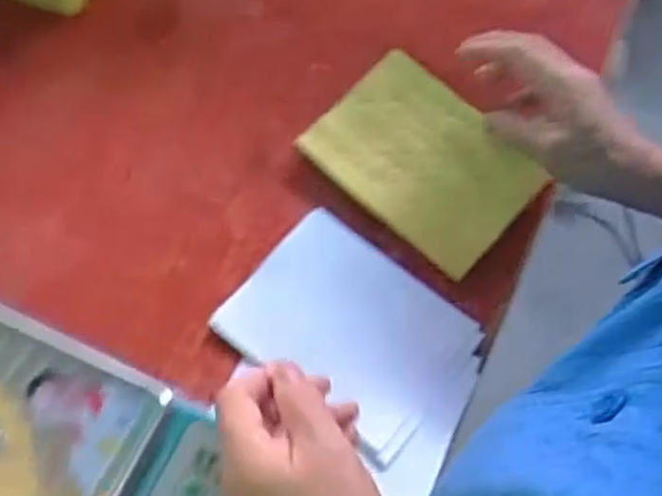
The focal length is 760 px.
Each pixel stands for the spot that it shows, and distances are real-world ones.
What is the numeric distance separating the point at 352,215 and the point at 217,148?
119 mm

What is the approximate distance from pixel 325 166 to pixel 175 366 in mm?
182

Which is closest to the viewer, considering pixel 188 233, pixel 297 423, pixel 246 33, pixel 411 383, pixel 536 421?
pixel 536 421

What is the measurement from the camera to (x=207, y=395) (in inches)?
20.64

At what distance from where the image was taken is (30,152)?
0.591m

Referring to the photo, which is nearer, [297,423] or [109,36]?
[297,423]

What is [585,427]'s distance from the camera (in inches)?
10.76

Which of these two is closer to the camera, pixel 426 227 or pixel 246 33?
pixel 426 227

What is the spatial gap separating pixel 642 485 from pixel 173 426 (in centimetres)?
27.3

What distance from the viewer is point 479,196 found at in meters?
0.549

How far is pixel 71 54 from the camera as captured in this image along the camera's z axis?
63.3 cm

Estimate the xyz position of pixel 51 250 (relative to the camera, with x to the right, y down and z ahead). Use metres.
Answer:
(-0.200, 0.002, 0.558)

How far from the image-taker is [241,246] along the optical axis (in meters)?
0.560

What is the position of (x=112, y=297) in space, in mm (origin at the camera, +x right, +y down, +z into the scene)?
(-154, 35, 545)

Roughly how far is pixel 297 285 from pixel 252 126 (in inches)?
5.37

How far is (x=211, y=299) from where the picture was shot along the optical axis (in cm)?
54.1

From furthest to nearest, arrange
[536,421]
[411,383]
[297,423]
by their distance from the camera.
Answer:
[411,383] > [297,423] > [536,421]

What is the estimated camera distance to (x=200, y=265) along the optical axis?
0.555 meters

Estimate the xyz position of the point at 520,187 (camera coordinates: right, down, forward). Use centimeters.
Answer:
(13.8, -4.4, 54.5)

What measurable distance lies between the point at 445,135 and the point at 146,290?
0.812 ft

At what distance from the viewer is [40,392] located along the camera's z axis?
0.426 m

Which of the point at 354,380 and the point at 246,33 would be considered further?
the point at 246,33

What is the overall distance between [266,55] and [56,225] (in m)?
0.215
